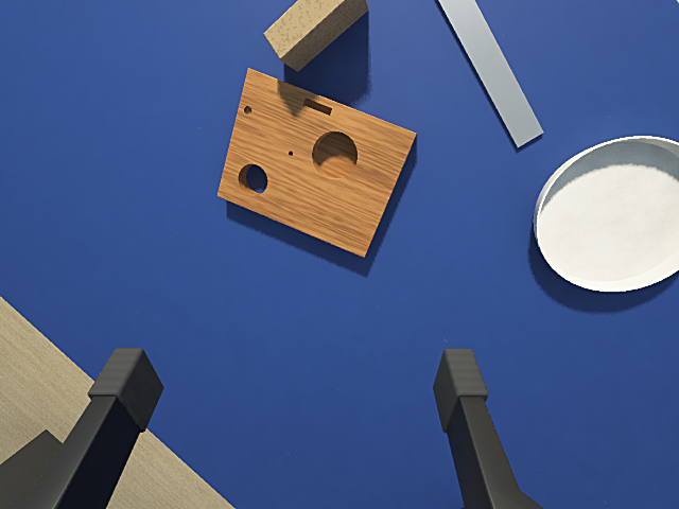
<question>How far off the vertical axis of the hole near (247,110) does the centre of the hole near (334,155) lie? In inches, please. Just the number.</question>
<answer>3.2</answer>
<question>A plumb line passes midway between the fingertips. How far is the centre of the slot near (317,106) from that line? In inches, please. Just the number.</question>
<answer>4.5</answer>
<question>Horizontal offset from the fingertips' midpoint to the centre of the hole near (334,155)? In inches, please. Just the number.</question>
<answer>2.9</answer>
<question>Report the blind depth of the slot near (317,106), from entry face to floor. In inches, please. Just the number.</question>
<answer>0.2</answer>
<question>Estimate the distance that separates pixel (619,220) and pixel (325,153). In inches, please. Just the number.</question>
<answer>9.4</answer>
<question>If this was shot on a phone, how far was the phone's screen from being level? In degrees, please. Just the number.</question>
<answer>20</answer>
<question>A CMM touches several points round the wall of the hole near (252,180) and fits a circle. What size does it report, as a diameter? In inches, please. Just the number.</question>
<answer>1.1</answer>
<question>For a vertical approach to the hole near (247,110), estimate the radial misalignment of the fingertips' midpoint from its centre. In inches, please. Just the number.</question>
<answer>5.7</answer>
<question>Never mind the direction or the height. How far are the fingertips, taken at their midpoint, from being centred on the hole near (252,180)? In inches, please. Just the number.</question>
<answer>4.3</answer>
